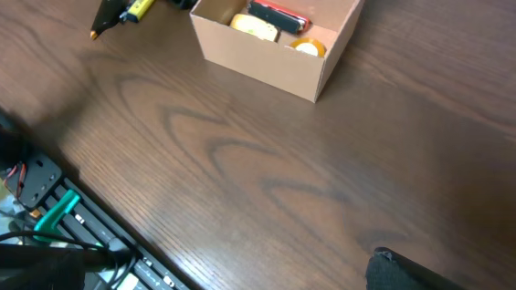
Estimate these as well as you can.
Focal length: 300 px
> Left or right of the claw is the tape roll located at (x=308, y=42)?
right
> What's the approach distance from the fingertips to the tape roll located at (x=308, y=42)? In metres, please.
0.401
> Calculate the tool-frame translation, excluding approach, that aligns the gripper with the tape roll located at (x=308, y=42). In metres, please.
0.126 right, 0.052 up
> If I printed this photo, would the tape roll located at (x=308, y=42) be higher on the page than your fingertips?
yes
